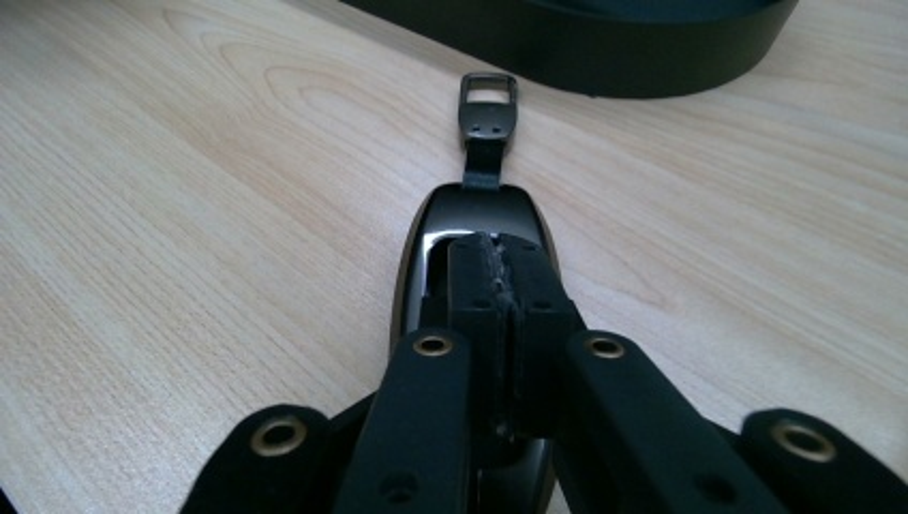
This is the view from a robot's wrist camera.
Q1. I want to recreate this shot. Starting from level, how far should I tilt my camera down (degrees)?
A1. 56

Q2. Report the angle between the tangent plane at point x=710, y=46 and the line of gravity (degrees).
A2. 1

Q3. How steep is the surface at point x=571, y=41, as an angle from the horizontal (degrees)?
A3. 90

